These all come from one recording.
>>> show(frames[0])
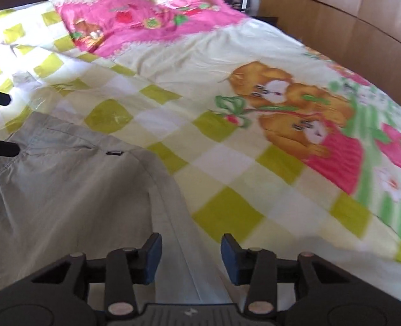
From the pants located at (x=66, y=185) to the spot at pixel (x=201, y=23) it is 734 millimetres.
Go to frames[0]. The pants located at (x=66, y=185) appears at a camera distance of 202 millimetres.
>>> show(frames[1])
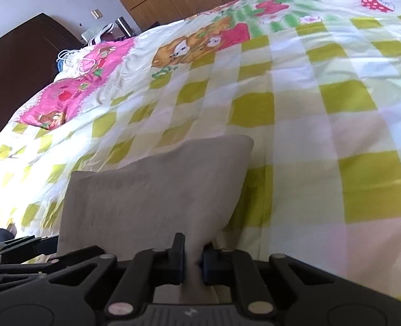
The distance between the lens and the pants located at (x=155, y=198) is 174 millimetres.
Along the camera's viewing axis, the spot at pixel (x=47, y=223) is 327 millimetres out.
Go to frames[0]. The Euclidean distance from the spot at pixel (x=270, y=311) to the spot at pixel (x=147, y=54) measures 517 millimetres.
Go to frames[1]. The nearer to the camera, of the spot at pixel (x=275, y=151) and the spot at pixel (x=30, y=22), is the spot at pixel (x=275, y=151).
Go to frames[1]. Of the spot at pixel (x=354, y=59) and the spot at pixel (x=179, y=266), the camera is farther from the spot at pixel (x=354, y=59).
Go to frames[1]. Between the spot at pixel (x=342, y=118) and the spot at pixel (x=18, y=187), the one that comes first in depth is the spot at pixel (x=342, y=118).
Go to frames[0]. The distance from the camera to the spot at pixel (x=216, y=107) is 375 millimetres.
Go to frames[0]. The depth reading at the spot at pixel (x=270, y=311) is 52 millimetres.
